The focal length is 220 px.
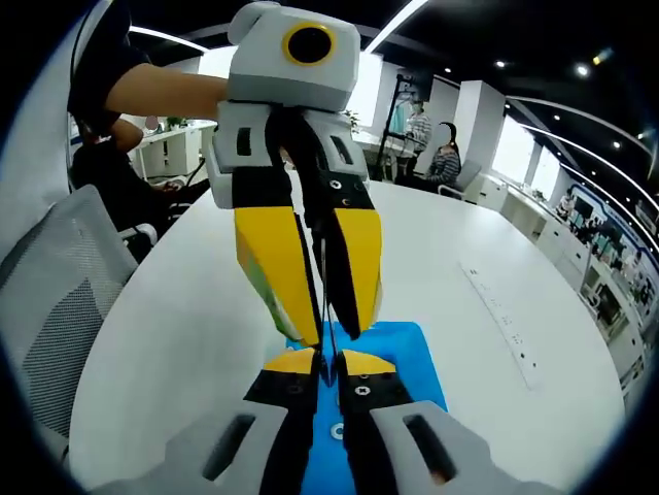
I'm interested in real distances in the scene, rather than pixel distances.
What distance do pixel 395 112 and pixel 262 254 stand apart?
1.987m

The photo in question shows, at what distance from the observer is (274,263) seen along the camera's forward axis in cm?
6.8

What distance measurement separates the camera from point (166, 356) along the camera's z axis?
0.515ft

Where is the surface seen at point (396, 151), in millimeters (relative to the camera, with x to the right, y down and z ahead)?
(672, -1029, 1981)

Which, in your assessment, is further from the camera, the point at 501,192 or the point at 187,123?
the point at 187,123

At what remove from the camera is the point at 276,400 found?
60 millimetres

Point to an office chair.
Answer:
[61,308]

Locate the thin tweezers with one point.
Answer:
[324,290]

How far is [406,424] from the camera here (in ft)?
0.163

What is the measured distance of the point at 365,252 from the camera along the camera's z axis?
0.276ft

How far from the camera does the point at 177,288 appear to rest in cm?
23.1

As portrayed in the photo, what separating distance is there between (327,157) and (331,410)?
19.3cm

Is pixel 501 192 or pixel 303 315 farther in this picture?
pixel 501 192

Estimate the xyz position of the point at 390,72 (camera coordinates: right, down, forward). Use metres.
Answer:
(1.156, -3.467, 3.031)

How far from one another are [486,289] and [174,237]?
57.8 cm

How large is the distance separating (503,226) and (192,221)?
1025 mm

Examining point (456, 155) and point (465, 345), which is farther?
point (456, 155)

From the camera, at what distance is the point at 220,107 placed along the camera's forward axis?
0.091 meters

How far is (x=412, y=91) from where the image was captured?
1.367 m
